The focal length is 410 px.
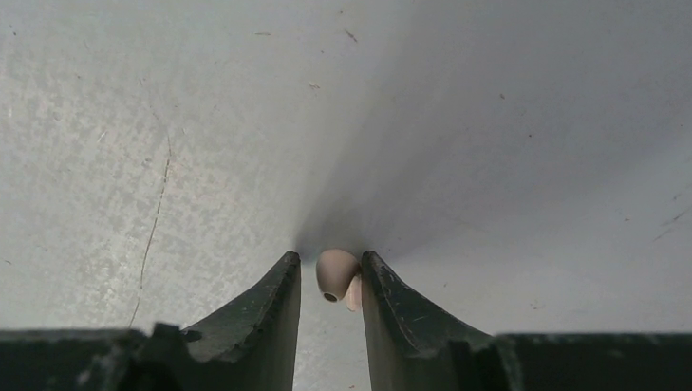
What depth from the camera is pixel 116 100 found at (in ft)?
0.392

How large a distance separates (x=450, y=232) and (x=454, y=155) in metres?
0.030

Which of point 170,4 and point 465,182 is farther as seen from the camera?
point 465,182

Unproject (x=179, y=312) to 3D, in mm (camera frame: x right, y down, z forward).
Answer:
(-71, 50, 169)

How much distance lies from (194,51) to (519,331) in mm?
168

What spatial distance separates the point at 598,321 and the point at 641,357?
161 mm

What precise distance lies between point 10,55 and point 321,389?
0.180 meters

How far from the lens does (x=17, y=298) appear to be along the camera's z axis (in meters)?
0.165

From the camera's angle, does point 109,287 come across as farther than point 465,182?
Yes

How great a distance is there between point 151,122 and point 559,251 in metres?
0.146

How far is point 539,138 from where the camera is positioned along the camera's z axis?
4.96 inches

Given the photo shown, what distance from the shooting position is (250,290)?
0.102 metres

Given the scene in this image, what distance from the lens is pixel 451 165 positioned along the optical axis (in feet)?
0.430

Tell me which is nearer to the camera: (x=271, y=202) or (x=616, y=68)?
(x=616, y=68)

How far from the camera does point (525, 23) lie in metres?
0.109

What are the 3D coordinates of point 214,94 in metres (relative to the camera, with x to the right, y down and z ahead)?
(-0.039, -0.029, 0.119)

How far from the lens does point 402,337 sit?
7.2 cm

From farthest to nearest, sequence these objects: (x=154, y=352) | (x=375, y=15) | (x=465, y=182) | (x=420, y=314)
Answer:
1. (x=465, y=182)
2. (x=375, y=15)
3. (x=420, y=314)
4. (x=154, y=352)

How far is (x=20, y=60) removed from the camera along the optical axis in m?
0.113

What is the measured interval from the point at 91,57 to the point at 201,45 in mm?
32

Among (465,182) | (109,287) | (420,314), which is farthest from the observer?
(109,287)

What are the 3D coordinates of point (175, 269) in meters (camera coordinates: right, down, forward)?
(-0.067, 0.029, 0.156)

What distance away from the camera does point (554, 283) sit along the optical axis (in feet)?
0.518
